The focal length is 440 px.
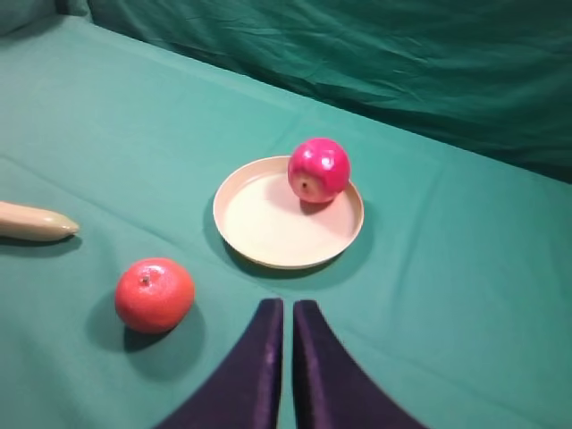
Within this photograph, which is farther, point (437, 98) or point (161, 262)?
point (437, 98)

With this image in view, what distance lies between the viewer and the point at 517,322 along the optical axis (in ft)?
1.537

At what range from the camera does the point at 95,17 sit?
2.862 ft

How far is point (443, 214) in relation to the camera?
0.563 metres

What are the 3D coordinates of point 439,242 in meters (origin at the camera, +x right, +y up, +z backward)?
(0.186, -0.043, -0.534)

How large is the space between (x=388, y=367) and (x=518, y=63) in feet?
1.327

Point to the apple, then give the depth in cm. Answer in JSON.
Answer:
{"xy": [319, 171], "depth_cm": 49.4}

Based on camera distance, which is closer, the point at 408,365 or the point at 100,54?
the point at 408,365

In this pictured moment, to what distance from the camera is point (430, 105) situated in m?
0.652

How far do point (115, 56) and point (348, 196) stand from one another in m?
0.512

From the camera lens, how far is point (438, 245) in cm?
53.1

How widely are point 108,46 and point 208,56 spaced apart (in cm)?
18.4

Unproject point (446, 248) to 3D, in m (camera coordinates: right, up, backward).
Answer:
(0.193, -0.049, -0.529)

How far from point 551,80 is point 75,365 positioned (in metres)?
0.617

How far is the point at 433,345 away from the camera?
45.0 centimetres

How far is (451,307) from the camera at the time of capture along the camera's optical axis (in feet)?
1.566

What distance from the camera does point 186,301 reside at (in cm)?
40.5

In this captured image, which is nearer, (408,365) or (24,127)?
(408,365)
